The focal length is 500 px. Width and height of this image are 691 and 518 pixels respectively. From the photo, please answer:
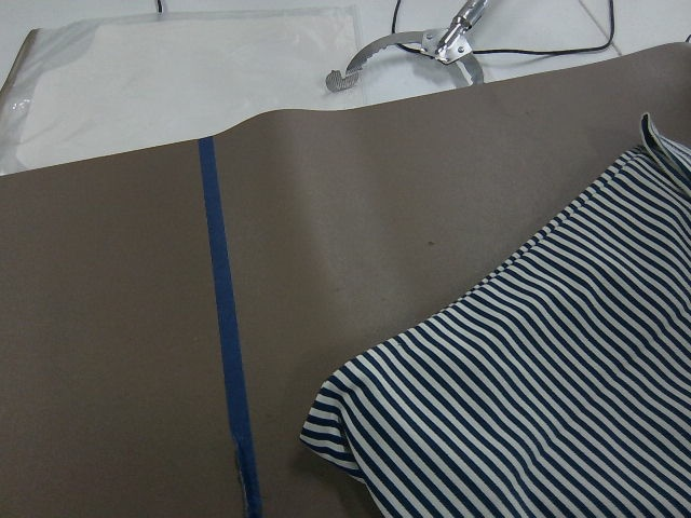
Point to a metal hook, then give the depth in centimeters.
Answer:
(432,49), 49.9 centimeters

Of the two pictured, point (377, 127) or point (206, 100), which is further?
point (206, 100)

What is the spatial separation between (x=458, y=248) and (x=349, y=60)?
1.006ft

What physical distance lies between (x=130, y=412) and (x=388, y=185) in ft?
0.630

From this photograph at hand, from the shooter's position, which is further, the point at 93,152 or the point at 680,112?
the point at 93,152

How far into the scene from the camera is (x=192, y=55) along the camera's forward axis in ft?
1.702

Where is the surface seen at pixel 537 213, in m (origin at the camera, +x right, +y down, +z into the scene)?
(0.114, -0.029, 0.299)

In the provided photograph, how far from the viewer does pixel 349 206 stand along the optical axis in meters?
0.305

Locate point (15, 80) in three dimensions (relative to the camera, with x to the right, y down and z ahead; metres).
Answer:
(-0.337, -0.186, 0.510)

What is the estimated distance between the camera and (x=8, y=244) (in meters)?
0.300

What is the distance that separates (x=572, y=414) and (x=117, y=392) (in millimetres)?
222

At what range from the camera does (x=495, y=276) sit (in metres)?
0.269

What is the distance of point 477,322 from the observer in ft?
0.818

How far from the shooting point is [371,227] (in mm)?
298

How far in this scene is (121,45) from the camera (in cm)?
53.0

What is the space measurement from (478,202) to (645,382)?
5.12 inches

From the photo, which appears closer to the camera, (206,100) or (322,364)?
(322,364)

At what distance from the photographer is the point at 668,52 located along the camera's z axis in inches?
14.28
